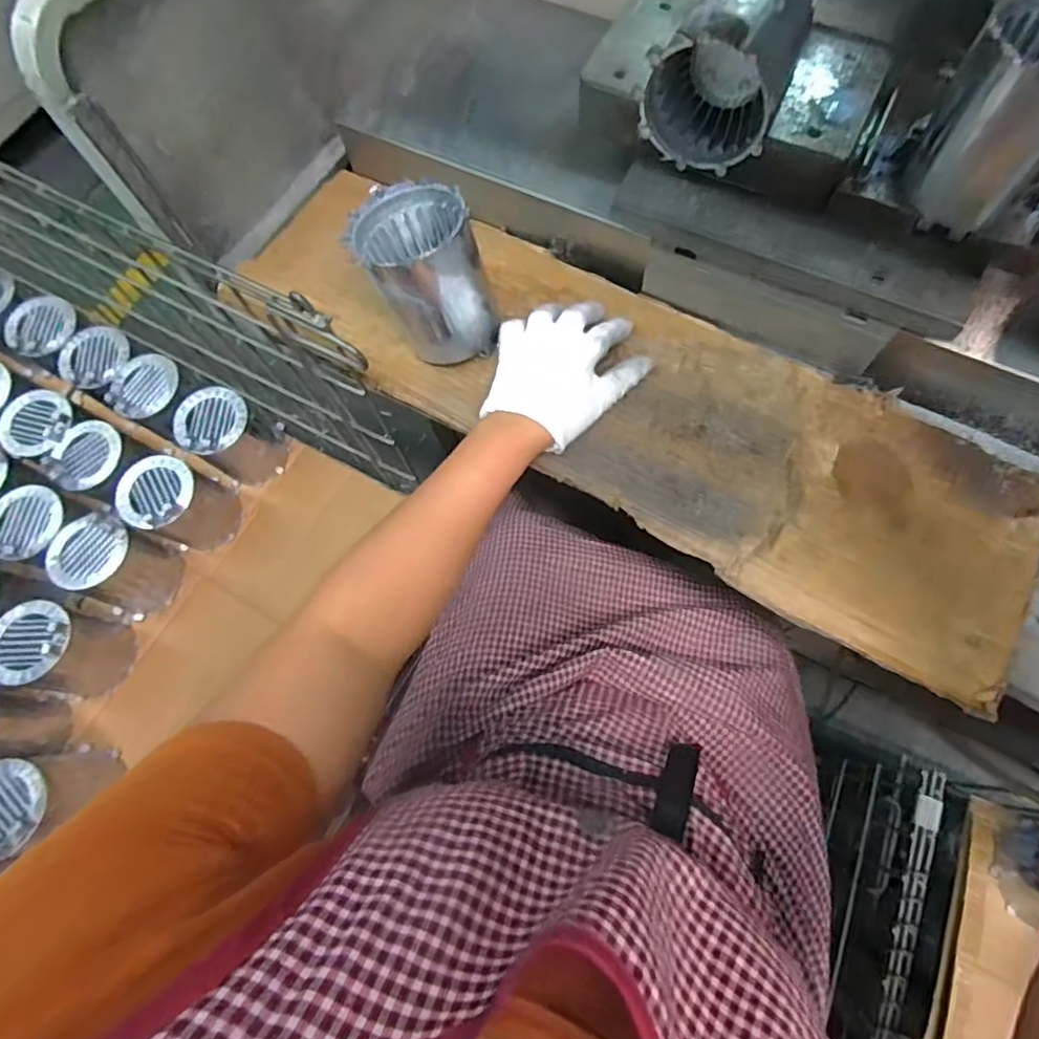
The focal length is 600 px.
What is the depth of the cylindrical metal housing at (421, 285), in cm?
49.7
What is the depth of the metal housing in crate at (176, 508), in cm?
75.3
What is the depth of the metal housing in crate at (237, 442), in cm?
77.9
